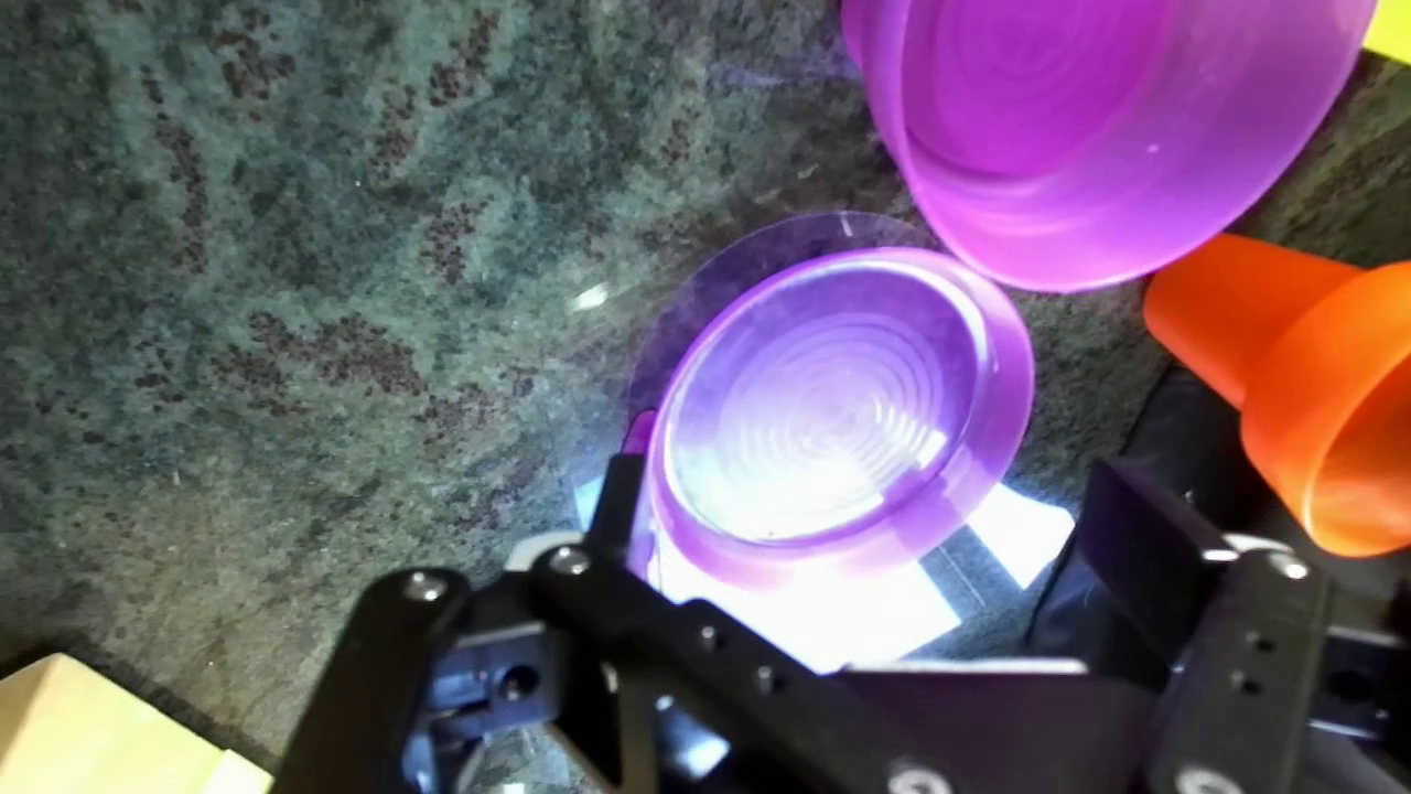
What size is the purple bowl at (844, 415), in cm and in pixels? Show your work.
Real size ~ 17.9 cm
Opposite edges: (649, 443), (1031, 384)
Size in the image = sqrt((1031 - 649)**2 + (443 - 384)**2) = 387 px
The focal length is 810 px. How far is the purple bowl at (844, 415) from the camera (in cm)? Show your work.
Depth = focal length * real size / size in the image = 810 * 17.9 / 387 = 37.5 cm
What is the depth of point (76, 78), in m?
0.234
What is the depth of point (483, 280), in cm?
29.9
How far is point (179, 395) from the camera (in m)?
0.290
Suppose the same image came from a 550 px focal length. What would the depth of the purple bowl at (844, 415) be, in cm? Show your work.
Depth = focal length * real size / size in the image = 550 * 17.9 / 387 = 25.4 cm
